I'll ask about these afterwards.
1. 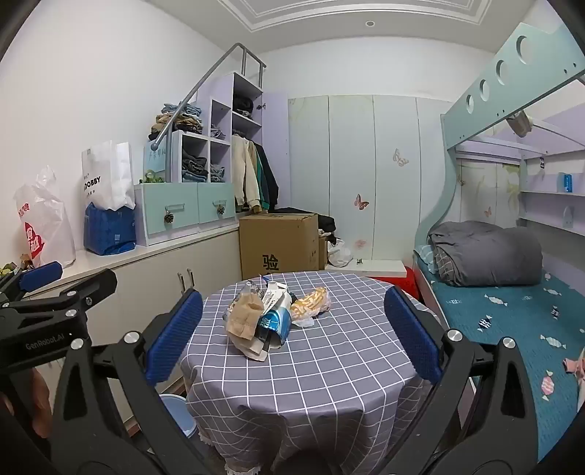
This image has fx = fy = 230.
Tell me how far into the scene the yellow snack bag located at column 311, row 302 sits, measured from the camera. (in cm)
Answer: ~47.7 cm
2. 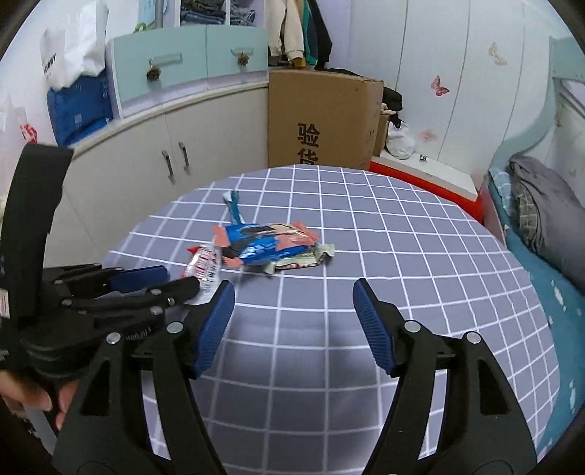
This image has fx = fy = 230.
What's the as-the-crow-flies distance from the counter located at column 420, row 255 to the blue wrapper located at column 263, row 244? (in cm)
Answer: ~17.0 cm
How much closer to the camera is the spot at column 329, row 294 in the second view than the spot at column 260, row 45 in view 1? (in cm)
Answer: 165.4 cm
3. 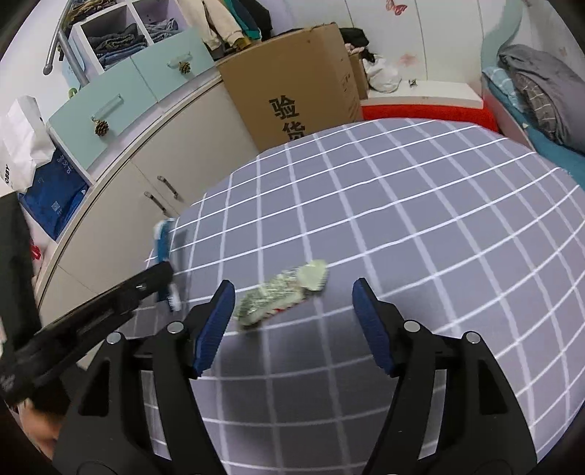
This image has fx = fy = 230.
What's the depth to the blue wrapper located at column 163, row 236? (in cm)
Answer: ~18.7 cm
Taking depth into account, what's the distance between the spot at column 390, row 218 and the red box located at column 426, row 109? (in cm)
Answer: ~108.2 cm
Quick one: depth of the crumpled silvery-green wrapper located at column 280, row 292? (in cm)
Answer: ~14.6 cm
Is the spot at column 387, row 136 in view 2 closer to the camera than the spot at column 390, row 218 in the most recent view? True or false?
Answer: False
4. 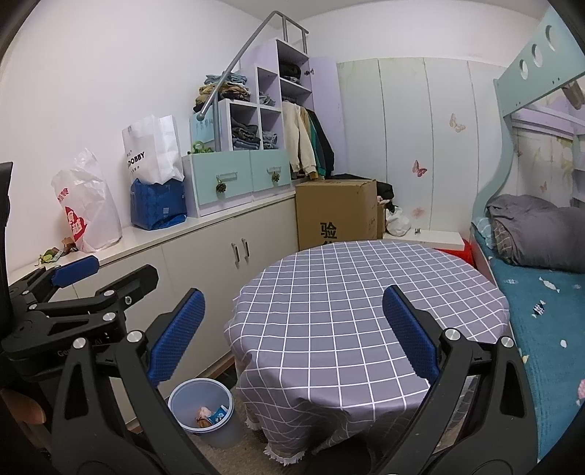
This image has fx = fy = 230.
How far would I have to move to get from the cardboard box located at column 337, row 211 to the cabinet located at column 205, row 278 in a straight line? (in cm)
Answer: ~79.2 cm
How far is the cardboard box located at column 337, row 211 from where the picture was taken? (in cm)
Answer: ~127.5 cm
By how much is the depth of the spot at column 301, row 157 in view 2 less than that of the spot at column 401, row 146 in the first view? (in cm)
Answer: 65.2 cm
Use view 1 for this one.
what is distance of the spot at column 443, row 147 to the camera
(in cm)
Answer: ~151.6 cm
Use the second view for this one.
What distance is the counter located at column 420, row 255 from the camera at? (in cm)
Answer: ~21.9 cm
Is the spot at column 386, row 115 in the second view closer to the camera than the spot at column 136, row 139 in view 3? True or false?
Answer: False
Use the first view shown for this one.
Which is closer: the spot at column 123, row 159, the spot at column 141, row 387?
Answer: The spot at column 141, row 387
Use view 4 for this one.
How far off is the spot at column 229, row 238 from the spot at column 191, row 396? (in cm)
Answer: ~72.4 cm
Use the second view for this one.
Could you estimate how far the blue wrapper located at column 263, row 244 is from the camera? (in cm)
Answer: ~17.8 cm
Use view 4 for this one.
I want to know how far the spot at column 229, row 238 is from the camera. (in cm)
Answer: ~100.6 cm
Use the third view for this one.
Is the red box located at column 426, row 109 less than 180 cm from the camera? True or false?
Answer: True
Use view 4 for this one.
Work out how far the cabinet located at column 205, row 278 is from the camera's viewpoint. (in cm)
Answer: ~89.7 cm
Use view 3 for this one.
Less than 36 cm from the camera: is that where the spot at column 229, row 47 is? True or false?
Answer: False
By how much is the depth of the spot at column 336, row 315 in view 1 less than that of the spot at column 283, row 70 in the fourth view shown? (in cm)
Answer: 104.1 cm
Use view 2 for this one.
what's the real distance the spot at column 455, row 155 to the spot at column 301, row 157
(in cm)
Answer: ~104.9 cm
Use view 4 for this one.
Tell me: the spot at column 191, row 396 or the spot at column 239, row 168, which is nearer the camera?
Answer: The spot at column 191, row 396
